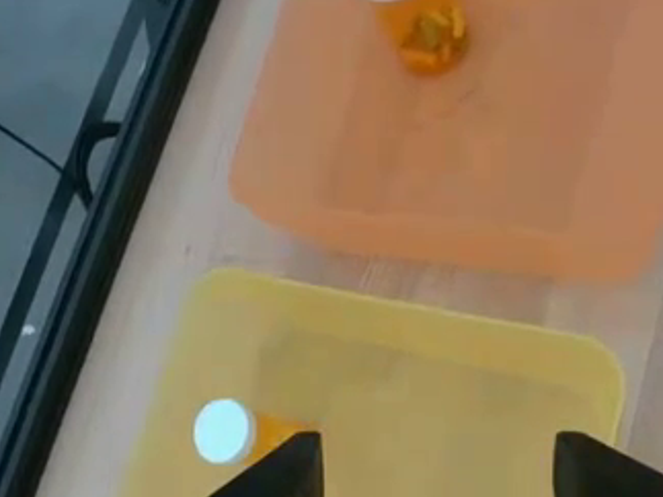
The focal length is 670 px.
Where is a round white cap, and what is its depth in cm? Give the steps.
Location: (222, 426)
Edge pixels: (223, 399), (223, 463)
Size in the image = 463 - 399 = 64 px
Real size ≈ 2.5 cm
Depth = focal length * real size / size in the image = 670 * 2.5 / 64 = 26.2 cm
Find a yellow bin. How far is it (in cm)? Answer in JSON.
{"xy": [438, 393], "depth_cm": 30.6}
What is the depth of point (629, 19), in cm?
32.0
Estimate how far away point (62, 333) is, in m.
0.38
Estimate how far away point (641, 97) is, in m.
0.31
